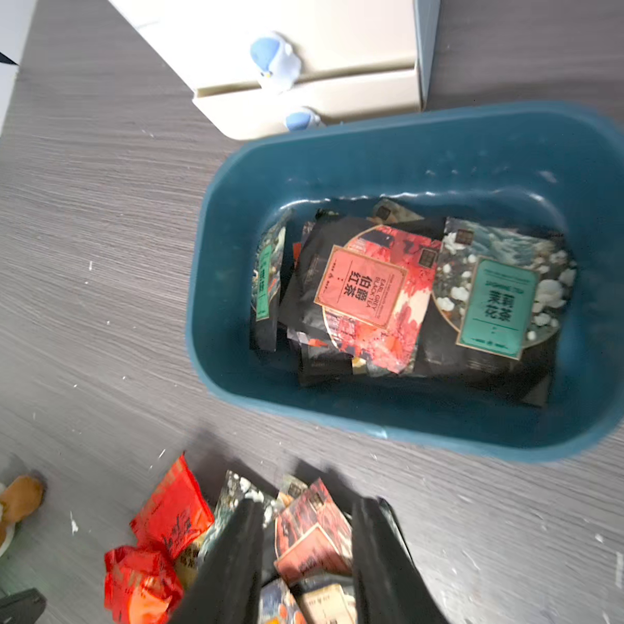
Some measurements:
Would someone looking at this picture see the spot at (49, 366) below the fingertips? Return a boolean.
False.
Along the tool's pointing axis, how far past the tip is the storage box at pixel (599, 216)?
That'd be 128 mm.
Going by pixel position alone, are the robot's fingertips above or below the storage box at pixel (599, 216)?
The robot's fingertips appear below the storage box at pixel (599, 216) in the image.
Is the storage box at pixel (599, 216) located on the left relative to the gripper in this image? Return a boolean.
false
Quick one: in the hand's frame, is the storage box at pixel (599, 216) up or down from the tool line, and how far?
It's 48 mm up in the gripper's frame.
